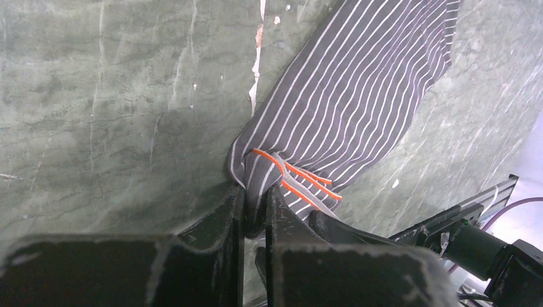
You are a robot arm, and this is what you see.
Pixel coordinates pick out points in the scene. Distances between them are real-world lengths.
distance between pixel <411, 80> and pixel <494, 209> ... 499 millimeters
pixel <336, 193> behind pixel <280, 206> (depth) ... 107 millimeters
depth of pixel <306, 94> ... 160 millimeters
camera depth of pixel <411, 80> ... 214 millimeters
